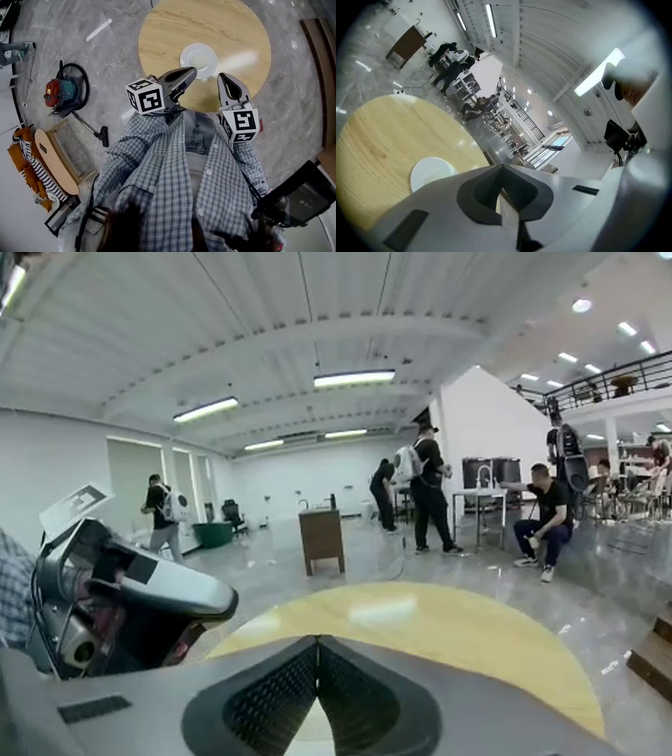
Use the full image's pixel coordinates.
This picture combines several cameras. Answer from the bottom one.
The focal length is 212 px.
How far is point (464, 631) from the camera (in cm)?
29.5
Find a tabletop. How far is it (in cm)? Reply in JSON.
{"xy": [474, 625], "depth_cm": 29.9}
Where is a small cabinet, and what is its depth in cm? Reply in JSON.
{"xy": [321, 541], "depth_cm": 236.0}
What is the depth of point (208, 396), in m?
2.99
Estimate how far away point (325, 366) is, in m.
2.73
